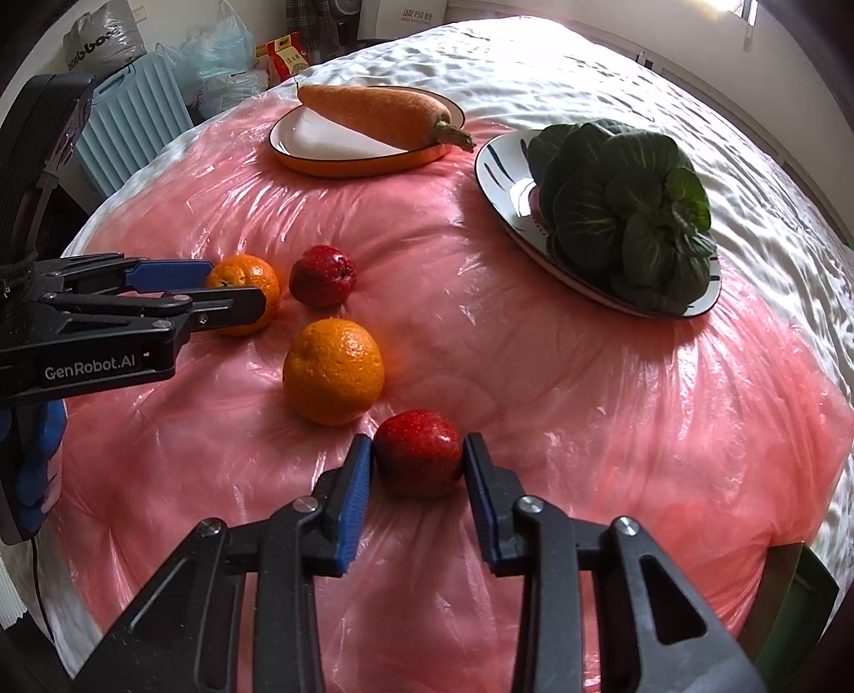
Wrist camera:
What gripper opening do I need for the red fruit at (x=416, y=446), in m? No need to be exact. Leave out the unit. 0.03
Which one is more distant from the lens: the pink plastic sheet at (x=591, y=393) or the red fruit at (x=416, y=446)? pink plastic sheet
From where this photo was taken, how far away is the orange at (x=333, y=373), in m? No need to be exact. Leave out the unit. 0.12
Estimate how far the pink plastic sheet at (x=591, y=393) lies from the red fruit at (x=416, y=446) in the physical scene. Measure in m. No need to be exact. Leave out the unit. 0.08
